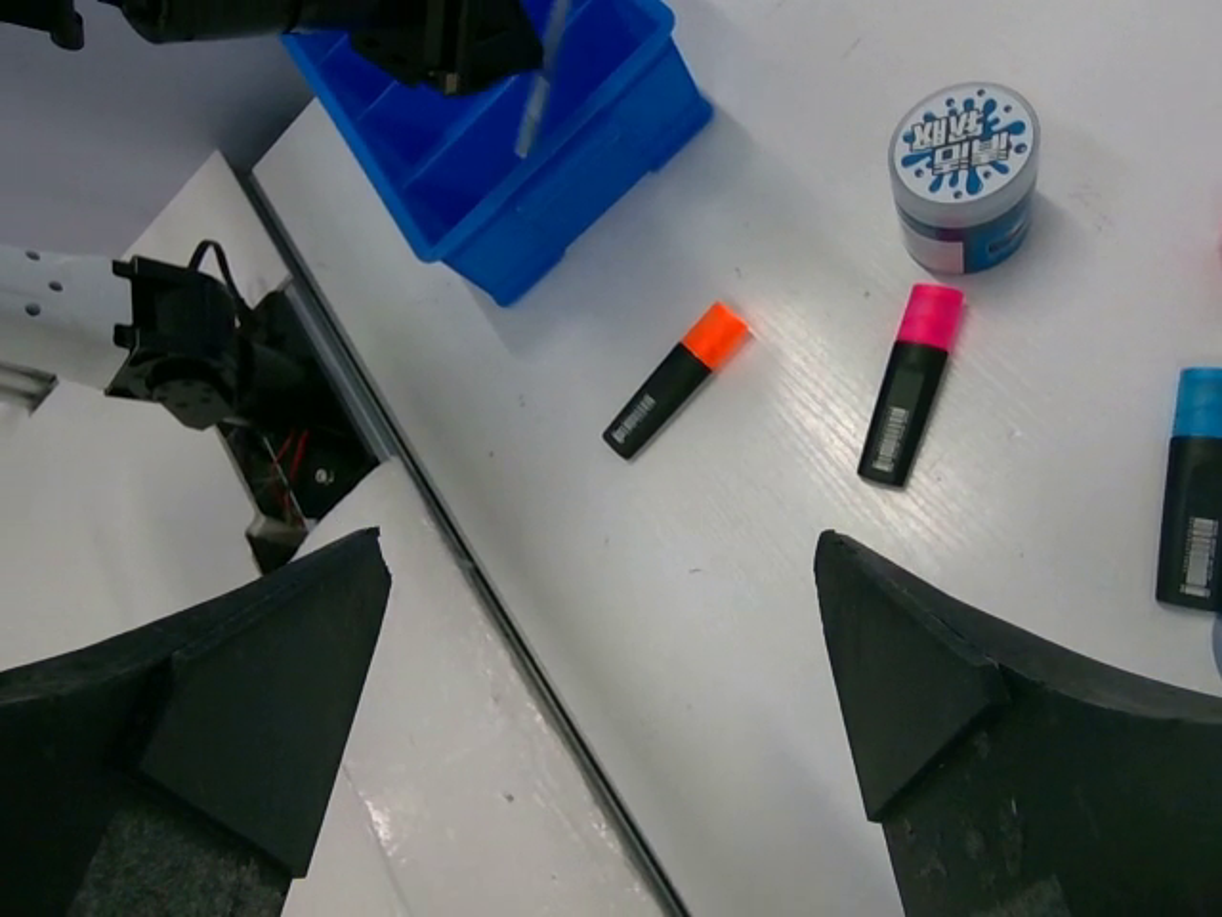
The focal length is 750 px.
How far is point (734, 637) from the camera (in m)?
0.40
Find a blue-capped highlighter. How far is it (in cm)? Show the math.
Location: (1190, 564)
Edge pixels: (1188, 369), (1188, 606)
Apparent span = 606 - 369 = 237 px
Actual span ≈ 10.4 cm
Distance from the camera = focal length · actual span / apparent span = 750 · 10.4 / 237 = 32.9 cm
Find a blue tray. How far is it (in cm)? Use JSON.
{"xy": [478, 209], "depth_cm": 43.4}
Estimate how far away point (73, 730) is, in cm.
6.6
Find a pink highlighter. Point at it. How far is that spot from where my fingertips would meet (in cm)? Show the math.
Where the fingertips would meet: at (597, 549), depth ≈ 14.9 cm
Pink highlighter: at (927, 335), depth ≈ 37.9 cm
Forward = object depth - fingertip depth = 37.9 - 14.9 = 23.0 cm
Right of the fingertips ≈ 15.8 cm
Down from the fingertips ≈ -7.9 cm
Straight-line distance = √(forward² + right² + down²) = √(23.0² + 15.8² + (-7.9)²) = 29.0 cm
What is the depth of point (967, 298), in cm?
38.9
